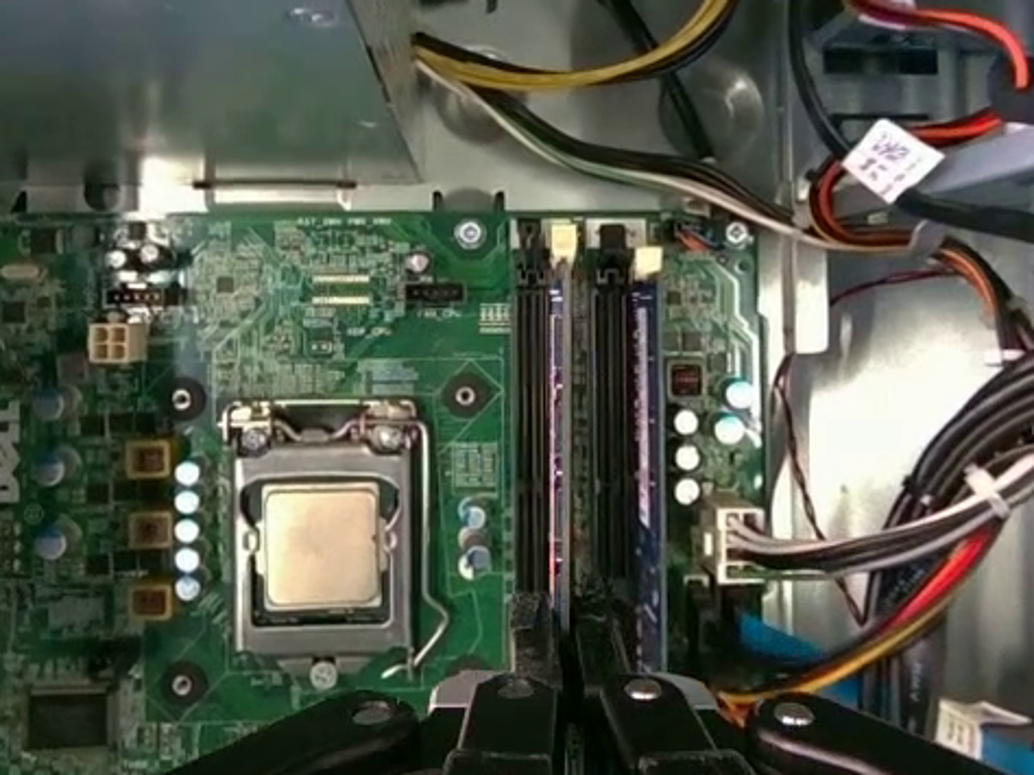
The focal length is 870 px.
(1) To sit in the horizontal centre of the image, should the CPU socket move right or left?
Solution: right
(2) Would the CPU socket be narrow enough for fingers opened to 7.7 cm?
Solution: yes
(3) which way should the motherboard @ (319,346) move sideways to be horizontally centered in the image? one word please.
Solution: right
